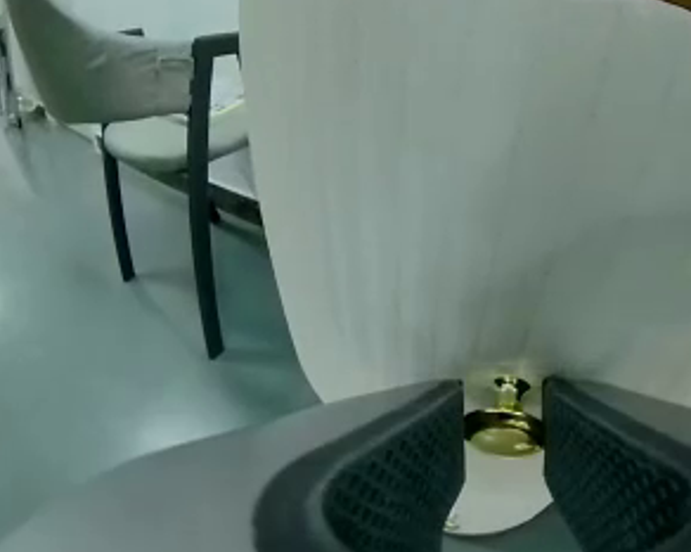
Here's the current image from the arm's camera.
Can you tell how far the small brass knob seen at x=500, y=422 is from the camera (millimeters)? 109
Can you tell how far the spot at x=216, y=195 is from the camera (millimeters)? 1356
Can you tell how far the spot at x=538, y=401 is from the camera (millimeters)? 107
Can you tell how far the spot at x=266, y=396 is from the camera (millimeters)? 814
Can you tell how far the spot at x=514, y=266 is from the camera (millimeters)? 94
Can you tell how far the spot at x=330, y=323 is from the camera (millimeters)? 149
